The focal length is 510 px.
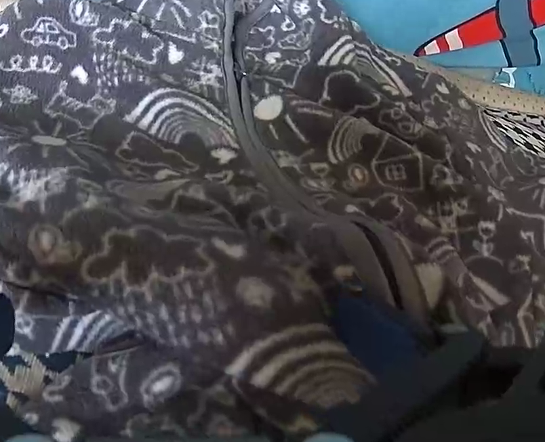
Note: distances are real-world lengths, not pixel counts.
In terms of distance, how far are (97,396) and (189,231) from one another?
0.211 ft

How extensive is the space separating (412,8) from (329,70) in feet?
0.414

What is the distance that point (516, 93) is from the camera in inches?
16.55

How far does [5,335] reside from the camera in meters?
0.116

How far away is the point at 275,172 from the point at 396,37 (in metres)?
0.210

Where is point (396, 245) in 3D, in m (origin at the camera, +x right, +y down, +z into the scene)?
(0.043, 0.009, 0.170)

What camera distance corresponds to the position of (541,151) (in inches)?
15.54

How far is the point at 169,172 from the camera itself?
221mm

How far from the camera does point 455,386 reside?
0.080m

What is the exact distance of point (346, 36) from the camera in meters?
0.321

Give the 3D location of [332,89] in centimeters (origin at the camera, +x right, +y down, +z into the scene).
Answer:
(3.9, -8.2, 31.1)

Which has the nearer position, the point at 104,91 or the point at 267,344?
the point at 267,344

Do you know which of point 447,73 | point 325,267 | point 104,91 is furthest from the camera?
point 447,73

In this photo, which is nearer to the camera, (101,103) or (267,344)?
(267,344)

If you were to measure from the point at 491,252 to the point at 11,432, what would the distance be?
0.248 meters

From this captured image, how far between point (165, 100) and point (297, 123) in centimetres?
7.8

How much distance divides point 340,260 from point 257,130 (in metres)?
0.134

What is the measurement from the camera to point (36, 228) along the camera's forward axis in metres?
0.152

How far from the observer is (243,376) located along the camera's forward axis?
14.1cm

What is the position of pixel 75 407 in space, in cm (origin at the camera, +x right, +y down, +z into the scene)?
(-6.3, 6.4, 15.1)

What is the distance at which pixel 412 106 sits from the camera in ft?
1.060

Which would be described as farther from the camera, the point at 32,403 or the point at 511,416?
the point at 32,403

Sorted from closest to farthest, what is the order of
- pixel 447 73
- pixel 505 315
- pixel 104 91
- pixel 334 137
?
pixel 505 315
pixel 104 91
pixel 334 137
pixel 447 73
